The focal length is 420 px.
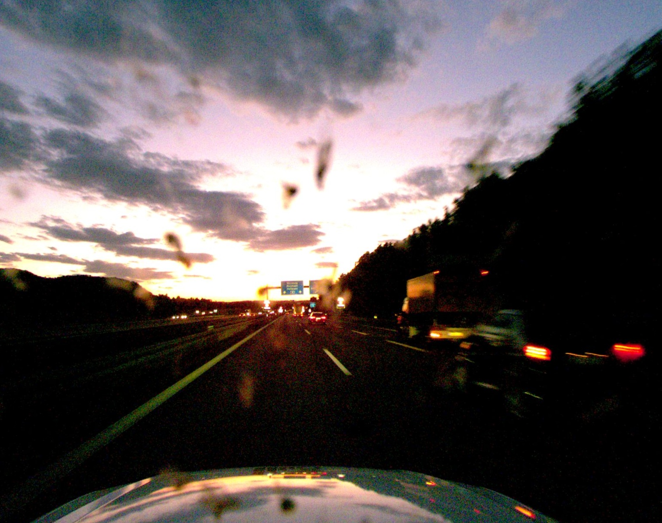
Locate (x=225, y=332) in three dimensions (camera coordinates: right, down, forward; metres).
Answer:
(-5.90, 3.91, 22.90)

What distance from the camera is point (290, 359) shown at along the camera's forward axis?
12718 millimetres

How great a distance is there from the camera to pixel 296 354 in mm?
14138

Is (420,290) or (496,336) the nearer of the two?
(496,336)

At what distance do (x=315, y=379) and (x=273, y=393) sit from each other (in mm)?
1662

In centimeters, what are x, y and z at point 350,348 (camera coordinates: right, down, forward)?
(80, 340, 1665)

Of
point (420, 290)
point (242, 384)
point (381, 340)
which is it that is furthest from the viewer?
point (381, 340)

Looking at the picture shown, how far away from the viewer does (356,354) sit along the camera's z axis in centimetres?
1424

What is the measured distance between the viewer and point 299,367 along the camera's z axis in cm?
1074

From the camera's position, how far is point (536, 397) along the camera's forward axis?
556 centimetres

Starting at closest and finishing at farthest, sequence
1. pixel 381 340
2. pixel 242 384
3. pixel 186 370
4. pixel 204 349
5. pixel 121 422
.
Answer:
pixel 121 422
pixel 242 384
pixel 186 370
pixel 204 349
pixel 381 340

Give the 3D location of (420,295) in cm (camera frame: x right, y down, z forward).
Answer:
(380, 144, 1853)

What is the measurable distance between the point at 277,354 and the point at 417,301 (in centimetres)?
741

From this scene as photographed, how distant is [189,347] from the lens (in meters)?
14.9

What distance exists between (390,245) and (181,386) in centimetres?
7197

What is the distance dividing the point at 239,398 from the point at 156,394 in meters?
1.60

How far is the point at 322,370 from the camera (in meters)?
10.3

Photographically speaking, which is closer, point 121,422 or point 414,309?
point 121,422

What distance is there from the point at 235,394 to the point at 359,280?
6889cm

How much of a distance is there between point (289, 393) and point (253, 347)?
31.3 feet

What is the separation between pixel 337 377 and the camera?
30.3ft

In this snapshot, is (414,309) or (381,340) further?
(381,340)

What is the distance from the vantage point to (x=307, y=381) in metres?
8.72
